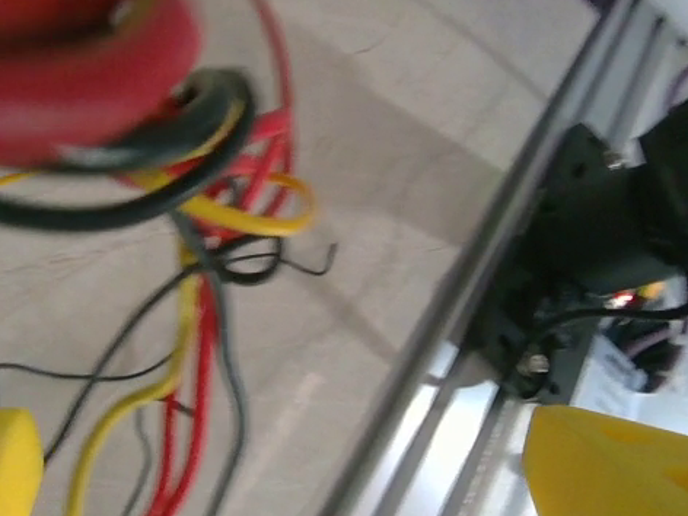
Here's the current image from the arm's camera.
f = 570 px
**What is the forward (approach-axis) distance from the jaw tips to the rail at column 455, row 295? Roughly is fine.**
About 19 cm, forward only.

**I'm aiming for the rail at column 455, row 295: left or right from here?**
That's right.

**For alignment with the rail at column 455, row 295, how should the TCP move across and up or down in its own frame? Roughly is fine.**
It's 10 cm right and 10 cm down in the gripper's frame.

